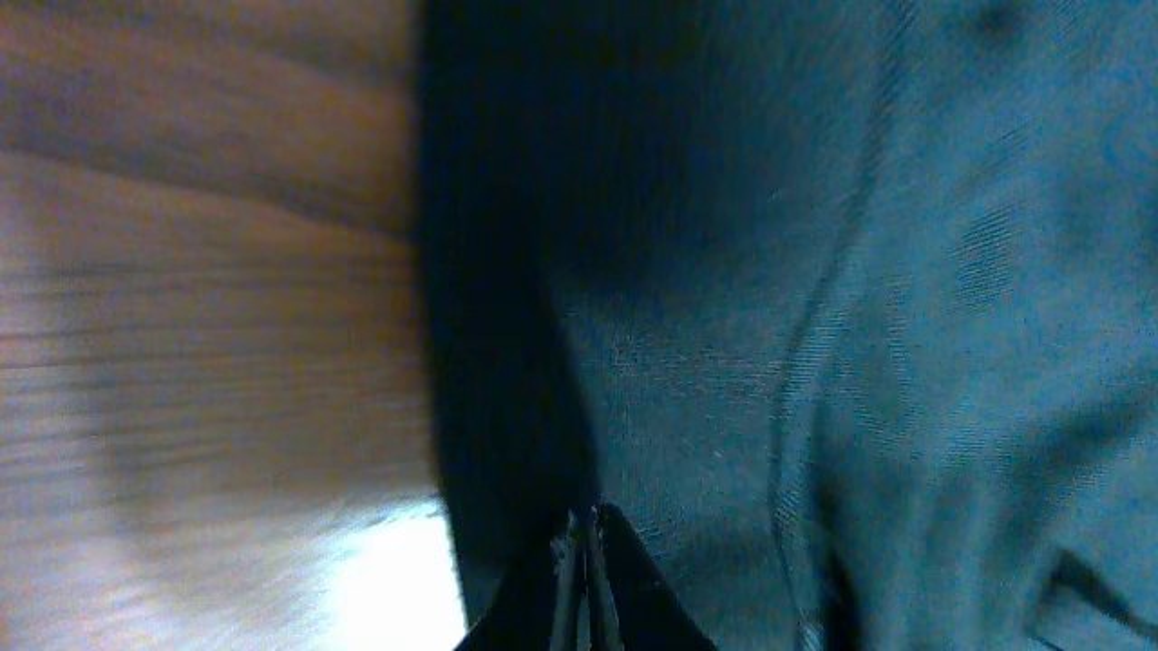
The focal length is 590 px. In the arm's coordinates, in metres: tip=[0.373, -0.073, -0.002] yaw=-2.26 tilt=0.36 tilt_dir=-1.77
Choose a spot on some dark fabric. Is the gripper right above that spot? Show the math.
Dark fabric: pixel (815, 192)
Where the gripper would land: (563, 507)
Gap right in the picture ≈ 0.045 m
Gap up in the picture ≈ 0.053 m
Picture right, in the arm's axes = (cos(yaw), sin(yaw)) = (cos(-2.26), sin(-2.26)) = (-0.636, -0.772)
Picture up, in the arm's axes = (-sin(yaw), cos(yaw)) = (0.772, -0.636)
Move = gap right · picture right + gap up · picture up = 0.045 · (-0.636, -0.772) + 0.053 · (0.772, -0.636) = (0.012, -0.068) m
New position = tip + move = (0.373, -0.073) + (0.012, -0.068) = (0.385, -0.141) m
Length of the move = √(0.012² + (-0.068)²) = 0.069 m
Lined up (within 0.02 m)? 0.069 ≥ 0.02, so no
